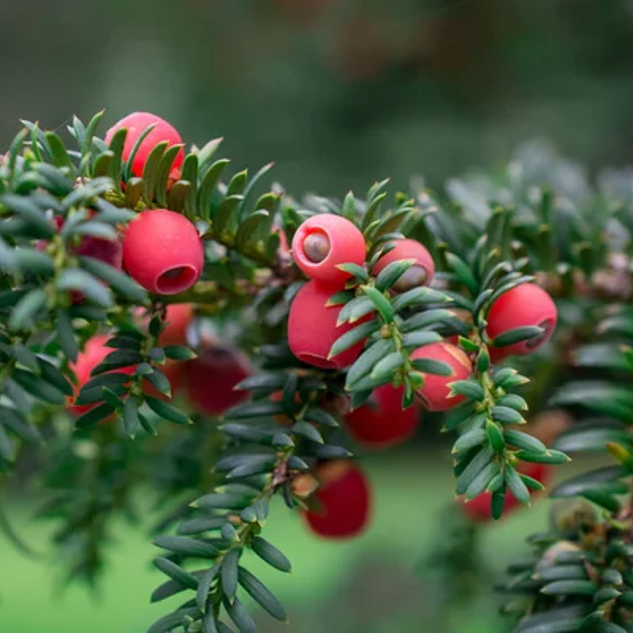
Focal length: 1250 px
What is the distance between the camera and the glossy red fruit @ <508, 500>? 16.6 centimeters.
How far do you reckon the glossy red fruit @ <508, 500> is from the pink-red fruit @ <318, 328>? 4.8 centimeters.
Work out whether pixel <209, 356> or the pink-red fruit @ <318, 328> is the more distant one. Pixel <209, 356>.
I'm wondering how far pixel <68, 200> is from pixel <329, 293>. 3.2 centimeters.
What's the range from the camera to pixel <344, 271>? 13.3 centimeters.
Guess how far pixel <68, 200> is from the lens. 12.3 centimeters.
